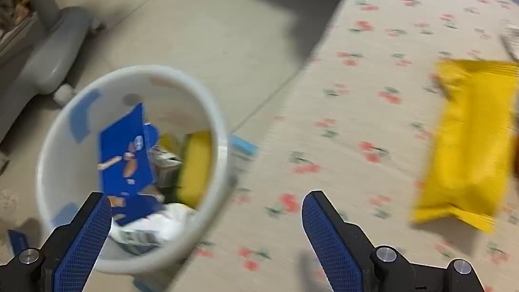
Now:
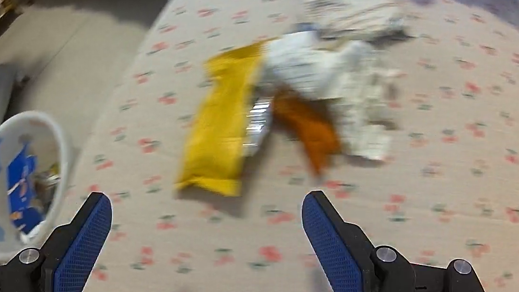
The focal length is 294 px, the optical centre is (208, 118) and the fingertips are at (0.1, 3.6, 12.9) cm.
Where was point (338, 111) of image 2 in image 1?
out of view
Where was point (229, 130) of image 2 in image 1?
[494, 160]
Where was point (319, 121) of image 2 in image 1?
out of view
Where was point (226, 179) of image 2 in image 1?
[484, 215]
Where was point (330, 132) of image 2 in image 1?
out of view
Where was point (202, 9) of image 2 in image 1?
out of view
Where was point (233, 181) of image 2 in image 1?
[489, 218]
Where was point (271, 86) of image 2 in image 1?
out of view
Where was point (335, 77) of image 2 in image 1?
out of view
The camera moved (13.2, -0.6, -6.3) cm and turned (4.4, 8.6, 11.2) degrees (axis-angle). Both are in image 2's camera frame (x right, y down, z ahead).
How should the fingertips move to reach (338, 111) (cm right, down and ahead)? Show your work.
In image 1: out of view, so can't triangulate
Depth by eye: about 17.6 cm
Right of the camera: about 8.4 cm
Down from the camera: about -0.4 cm
Offset = (right, down, depth) - fingertips = (8.4, -0.4, 17.6) - (0.1, 3.6, 12.9) = (8.3, -4.0, 4.7) cm
Between the fingers? no
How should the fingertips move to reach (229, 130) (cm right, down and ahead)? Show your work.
In image 1: (494, 160)
Lens distortion: too large to triangulate
Depth by eye: about 18.7 cm
Right of the camera = (x - centre x) * depth / focal length = (229 - 208) * 18.7 / 294 = 1.3 cm
Down from the camera = (y - centre y) * depth / focal length = (130 - 118) * 18.7 / 294 = 0.8 cm
Offset = (right, down, depth) - fingertips = (1.3, 0.8, 18.7) - (0.1, 3.6, 12.9) = (1.2, -2.8, 5.8) cm
Between the fingers? no
